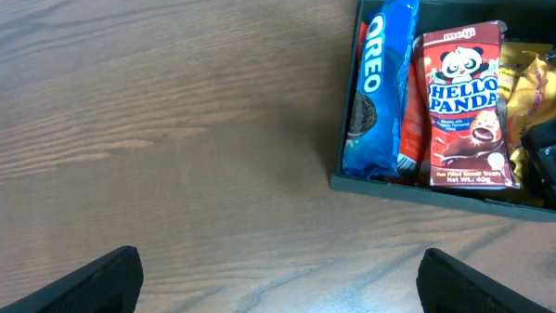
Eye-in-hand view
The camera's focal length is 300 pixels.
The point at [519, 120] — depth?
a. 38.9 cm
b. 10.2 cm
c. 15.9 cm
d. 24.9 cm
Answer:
d
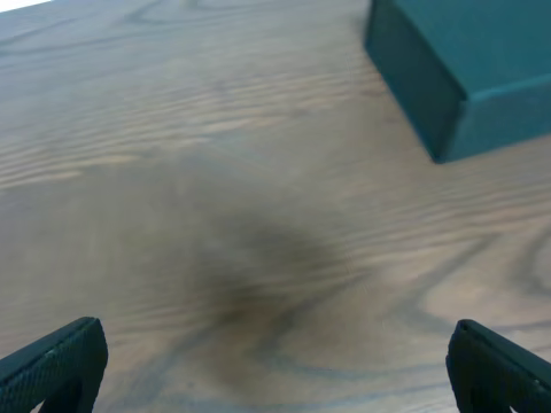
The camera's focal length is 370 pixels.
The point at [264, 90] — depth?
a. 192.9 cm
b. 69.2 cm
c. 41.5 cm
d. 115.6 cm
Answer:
c
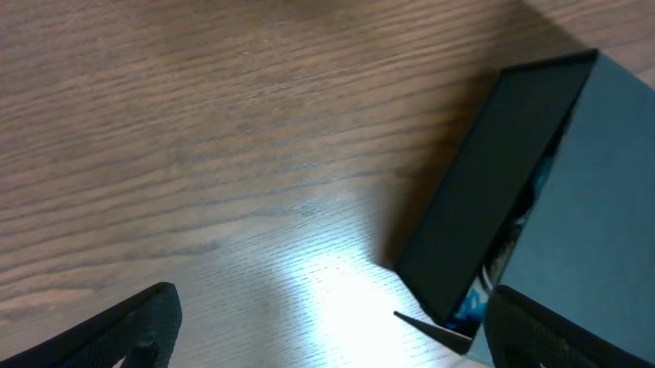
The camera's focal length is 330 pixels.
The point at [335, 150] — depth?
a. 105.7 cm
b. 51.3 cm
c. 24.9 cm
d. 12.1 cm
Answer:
c
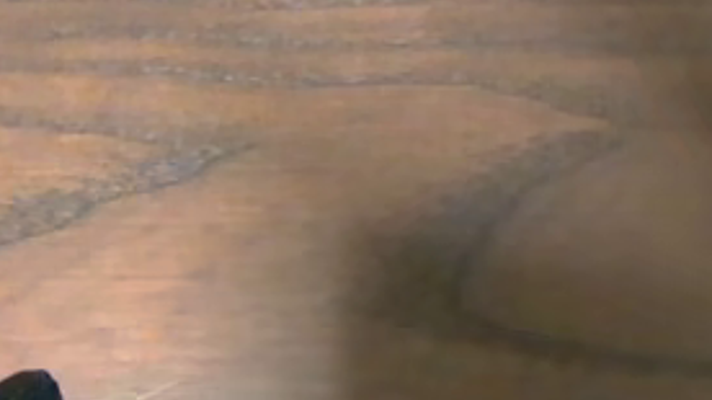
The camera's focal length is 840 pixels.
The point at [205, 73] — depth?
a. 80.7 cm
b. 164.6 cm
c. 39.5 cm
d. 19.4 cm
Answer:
d
